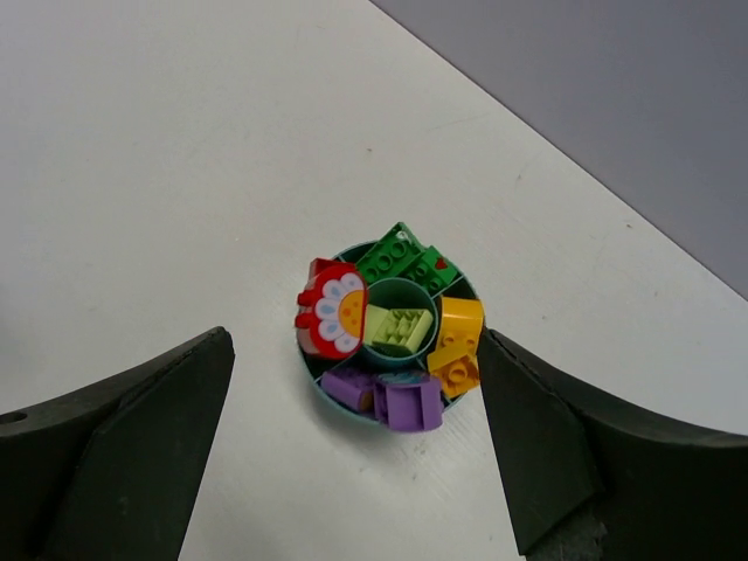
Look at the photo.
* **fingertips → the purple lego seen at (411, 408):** 0.174 m
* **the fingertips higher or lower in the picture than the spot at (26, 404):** higher
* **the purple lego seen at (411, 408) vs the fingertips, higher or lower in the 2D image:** lower
